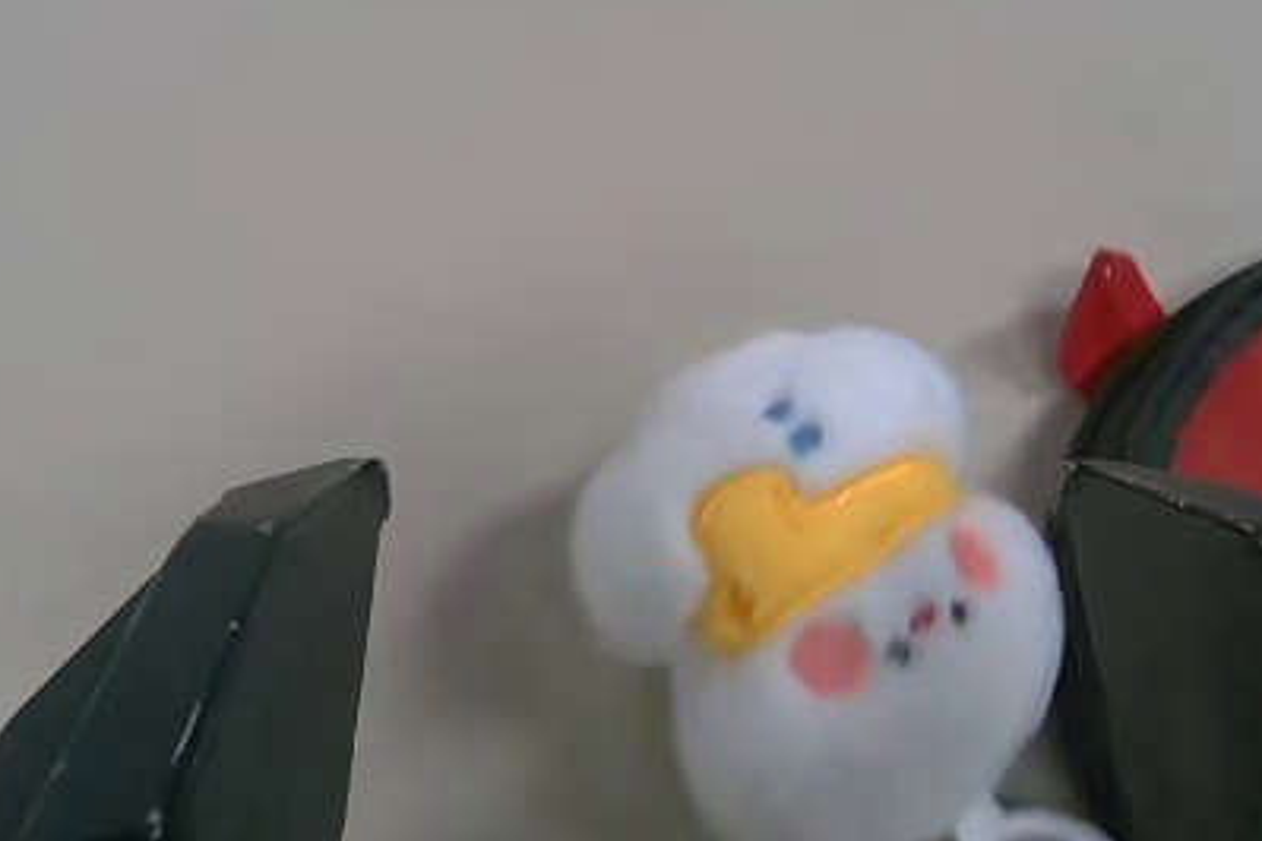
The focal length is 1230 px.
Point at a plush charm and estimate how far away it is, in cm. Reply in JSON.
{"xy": [849, 611], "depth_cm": 14.8}
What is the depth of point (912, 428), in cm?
15.9
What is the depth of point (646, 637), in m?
0.159
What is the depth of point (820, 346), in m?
0.166
